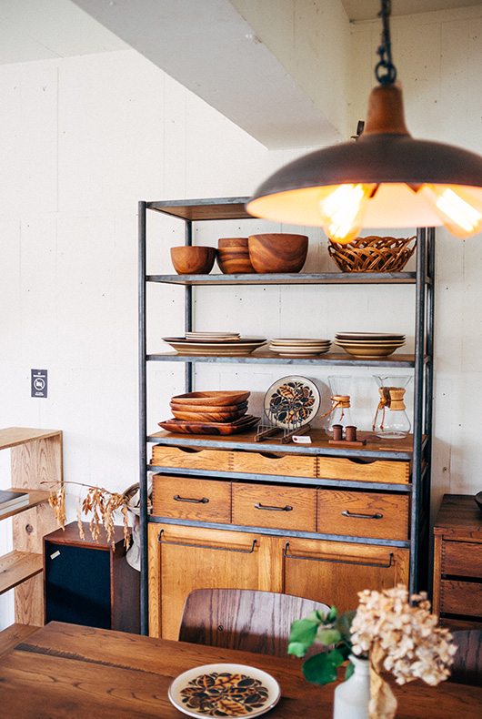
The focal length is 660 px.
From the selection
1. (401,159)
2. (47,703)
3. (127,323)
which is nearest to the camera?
(401,159)

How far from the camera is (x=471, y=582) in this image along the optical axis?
2.26 metres

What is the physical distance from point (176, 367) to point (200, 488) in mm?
730

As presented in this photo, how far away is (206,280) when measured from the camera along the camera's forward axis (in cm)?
260

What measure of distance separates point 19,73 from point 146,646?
9.39ft

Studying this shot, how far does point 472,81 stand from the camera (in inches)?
105

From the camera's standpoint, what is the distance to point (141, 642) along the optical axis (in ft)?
5.36

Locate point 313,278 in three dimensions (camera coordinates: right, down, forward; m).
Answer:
(0.27, -0.30, 2.43)

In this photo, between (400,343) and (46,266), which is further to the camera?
(46,266)

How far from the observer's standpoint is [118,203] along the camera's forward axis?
3.15m

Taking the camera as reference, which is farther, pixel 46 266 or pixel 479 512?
pixel 46 266

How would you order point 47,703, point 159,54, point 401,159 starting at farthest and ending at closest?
point 159,54, point 47,703, point 401,159

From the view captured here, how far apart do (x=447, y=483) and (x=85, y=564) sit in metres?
1.59

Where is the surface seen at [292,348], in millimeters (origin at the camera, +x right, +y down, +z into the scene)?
(200, -44, 2553)

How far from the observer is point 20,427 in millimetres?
3387

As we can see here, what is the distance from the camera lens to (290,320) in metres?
2.93

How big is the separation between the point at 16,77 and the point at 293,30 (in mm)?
1878

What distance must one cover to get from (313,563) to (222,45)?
1751 millimetres

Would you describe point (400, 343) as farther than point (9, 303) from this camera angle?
No

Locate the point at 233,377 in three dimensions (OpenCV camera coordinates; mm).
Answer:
(-36, 82, 3027)

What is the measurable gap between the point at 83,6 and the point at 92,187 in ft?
5.49

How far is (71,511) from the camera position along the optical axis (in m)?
3.29

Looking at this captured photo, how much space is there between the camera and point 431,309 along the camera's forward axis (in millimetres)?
2705
